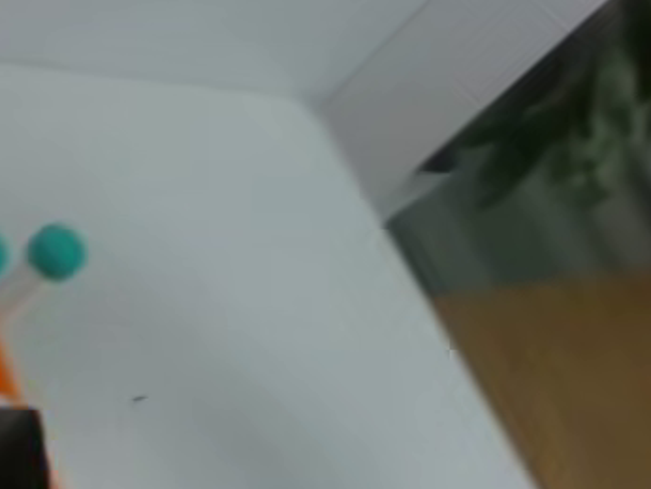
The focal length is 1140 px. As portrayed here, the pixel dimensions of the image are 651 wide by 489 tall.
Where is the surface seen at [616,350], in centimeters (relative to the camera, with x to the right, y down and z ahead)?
(78.0, 28.5, 306.9)

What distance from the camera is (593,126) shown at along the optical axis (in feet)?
5.123

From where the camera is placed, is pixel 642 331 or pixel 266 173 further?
pixel 642 331

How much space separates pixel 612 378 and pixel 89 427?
254.4 centimetres

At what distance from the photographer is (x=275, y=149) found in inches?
33.02

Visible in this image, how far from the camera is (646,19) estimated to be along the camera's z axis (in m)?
1.477

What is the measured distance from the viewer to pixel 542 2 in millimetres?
1001

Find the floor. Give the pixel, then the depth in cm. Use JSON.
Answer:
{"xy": [574, 388], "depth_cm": 272.8}

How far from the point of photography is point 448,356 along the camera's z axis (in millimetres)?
843

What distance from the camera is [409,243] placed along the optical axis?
255.8cm

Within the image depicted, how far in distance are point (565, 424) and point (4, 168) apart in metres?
2.121

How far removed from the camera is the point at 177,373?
61.0 centimetres

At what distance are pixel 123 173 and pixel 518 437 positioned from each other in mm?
1811

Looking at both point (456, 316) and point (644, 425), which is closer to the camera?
point (456, 316)

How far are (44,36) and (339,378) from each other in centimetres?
27.4

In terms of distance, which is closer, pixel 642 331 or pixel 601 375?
pixel 601 375

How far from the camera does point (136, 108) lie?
0.737 metres

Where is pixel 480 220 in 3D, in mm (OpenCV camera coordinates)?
(404, -61, 2955)
